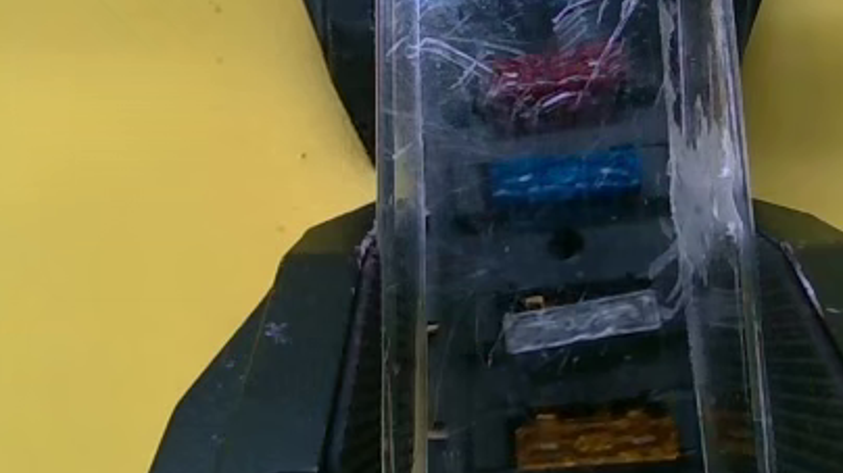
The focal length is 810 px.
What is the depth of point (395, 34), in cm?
9.6
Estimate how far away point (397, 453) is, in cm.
8.5
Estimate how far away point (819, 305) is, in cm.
7.1
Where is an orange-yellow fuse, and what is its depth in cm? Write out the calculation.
Position in the image: (635, 436)
Opposite edges: (515, 443), (680, 435)
Size in the image = √((680 - 515)² + (443 - 435)²) = 165 px
Actual size ≈ 1.7 cm
Distance = focal length × actual size / size in the image = 810 × 1.7 / 165 = 8.3 cm
